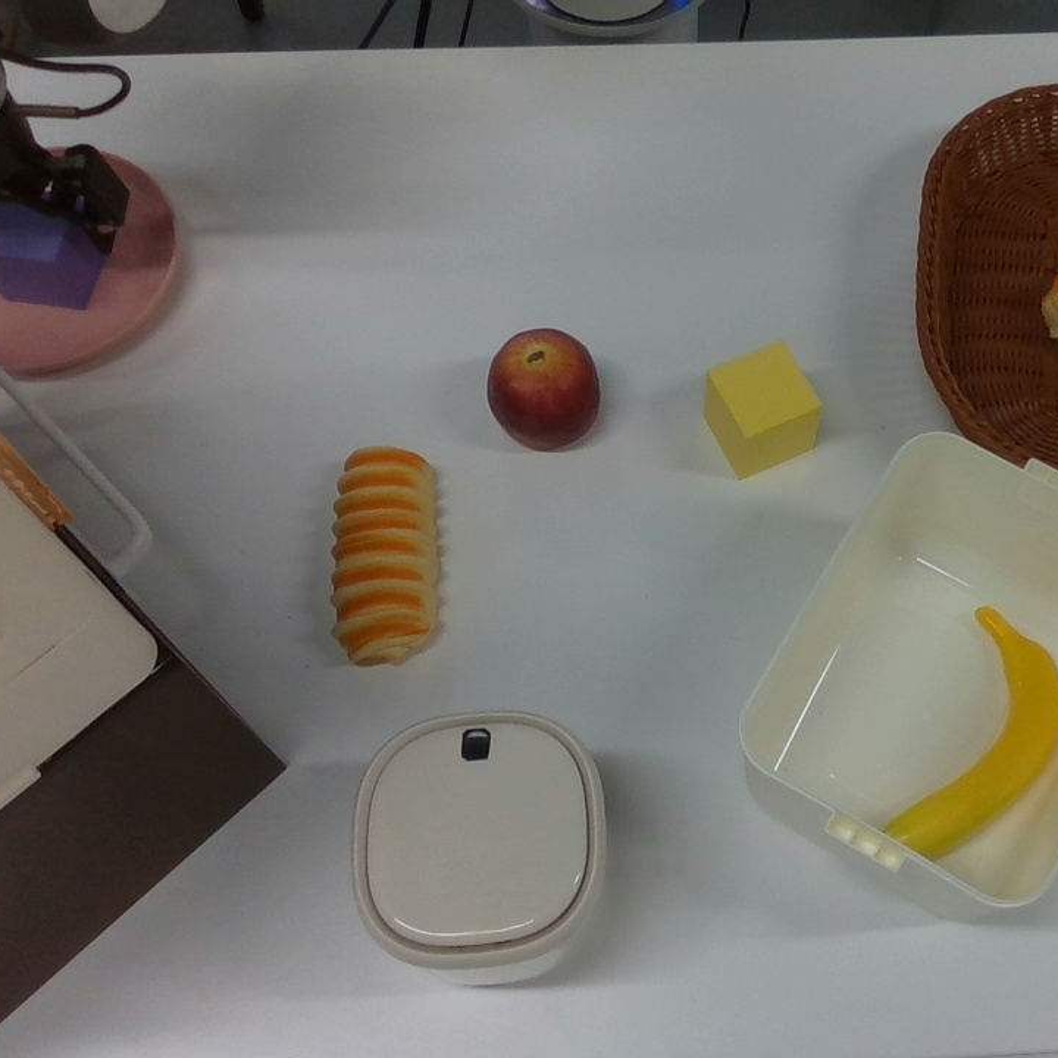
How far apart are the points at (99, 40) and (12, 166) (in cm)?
15.5
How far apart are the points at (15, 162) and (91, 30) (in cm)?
16.7
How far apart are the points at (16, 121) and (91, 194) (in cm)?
6.5
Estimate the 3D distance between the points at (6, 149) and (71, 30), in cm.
15.1
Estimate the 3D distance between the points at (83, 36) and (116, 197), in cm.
20.7
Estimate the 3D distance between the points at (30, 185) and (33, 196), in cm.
0.7
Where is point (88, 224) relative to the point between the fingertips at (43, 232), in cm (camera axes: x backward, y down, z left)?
4.0, 0.3, -5.2
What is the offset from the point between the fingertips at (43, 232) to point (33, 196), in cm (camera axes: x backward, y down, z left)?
7.9, -0.6, -3.4
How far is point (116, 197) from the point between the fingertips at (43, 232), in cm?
8.8
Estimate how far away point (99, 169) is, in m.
0.867
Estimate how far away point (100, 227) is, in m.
0.921
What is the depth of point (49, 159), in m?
0.854
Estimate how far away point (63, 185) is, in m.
0.885
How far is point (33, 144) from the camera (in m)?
0.838
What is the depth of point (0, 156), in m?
0.813
